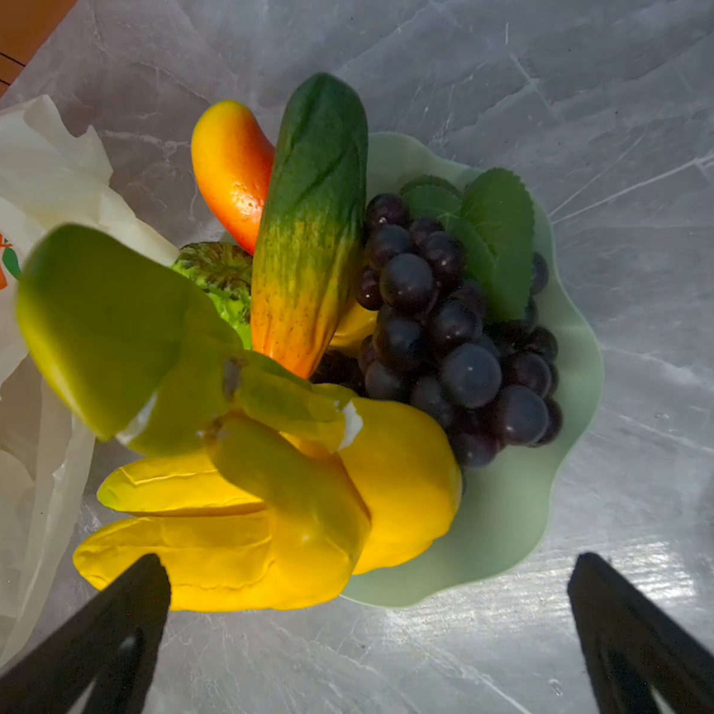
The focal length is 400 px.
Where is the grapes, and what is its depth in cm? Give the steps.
Position in the image: (448, 334)
Edge pixels: (429, 334), (473, 313)
Size in pixels = √((473 - 429)² + (334 - 313)²) = 49 px
Actual size ≈ 1.6 cm
Depth = focal length × actual size / size in pixels = 400 × 1.6 / 49 = 13.1 cm
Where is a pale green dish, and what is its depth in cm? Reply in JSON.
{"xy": [509, 525], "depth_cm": 18.1}
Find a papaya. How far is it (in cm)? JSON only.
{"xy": [311, 247], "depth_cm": 16.3}
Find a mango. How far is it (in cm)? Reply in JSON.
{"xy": [231, 167], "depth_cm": 19.0}
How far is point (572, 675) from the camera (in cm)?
22.3
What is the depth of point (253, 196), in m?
0.20
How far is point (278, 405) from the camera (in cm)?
10.2
